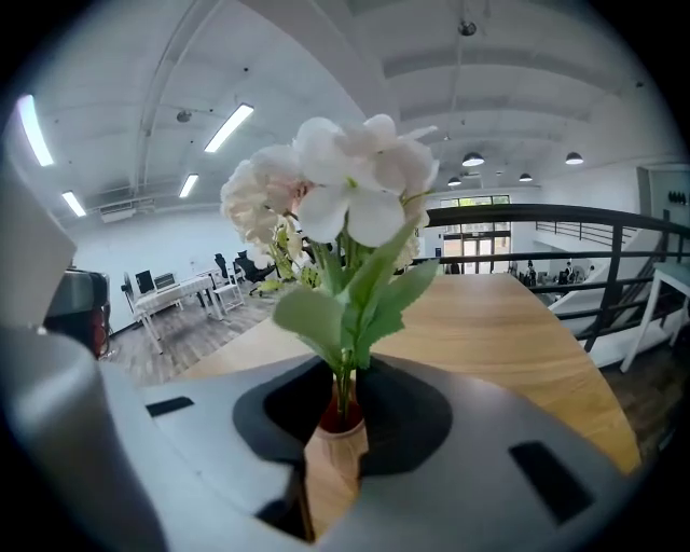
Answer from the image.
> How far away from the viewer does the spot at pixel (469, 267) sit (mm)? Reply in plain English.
Along the camera's viewing axis, the spot at pixel (469, 267) is 6525mm out.
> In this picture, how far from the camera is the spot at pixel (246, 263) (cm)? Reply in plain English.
In this image, the depth of the spot at pixel (246, 263) is roughly 337.7cm.
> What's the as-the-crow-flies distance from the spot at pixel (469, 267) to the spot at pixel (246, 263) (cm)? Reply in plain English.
The spot at pixel (246, 263) lies at a distance from the spot at pixel (469, 267) of about 864.0cm.
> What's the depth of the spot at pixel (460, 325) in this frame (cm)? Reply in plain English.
The spot at pixel (460, 325) lies at roughly 31.5cm from the camera.
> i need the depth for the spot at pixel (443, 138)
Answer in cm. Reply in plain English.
In camera coordinates, the spot at pixel (443, 138) has a depth of 353.2cm.
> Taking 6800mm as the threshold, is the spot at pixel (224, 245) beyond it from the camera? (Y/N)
N
